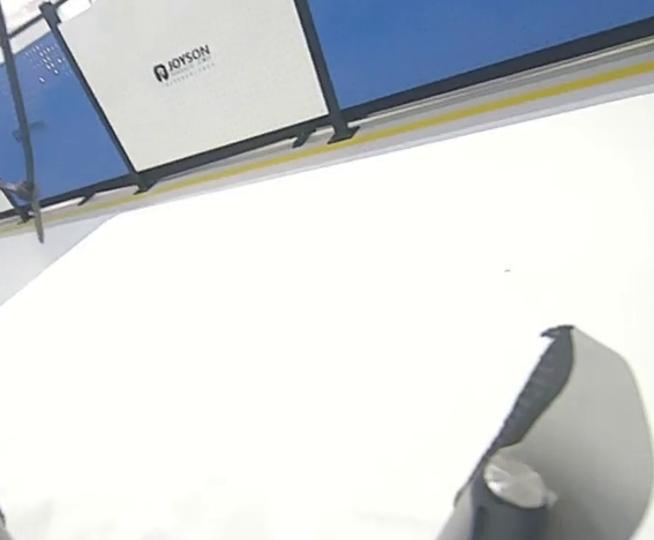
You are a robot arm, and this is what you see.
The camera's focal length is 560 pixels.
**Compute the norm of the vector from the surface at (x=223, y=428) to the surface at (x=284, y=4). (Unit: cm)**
238.2

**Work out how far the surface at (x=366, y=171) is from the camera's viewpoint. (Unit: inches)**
19.7

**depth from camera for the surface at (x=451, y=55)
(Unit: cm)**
227.8

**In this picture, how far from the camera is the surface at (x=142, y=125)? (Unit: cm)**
290.6

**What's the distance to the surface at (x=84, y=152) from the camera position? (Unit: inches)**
122.3

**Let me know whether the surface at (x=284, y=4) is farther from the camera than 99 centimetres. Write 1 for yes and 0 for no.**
1

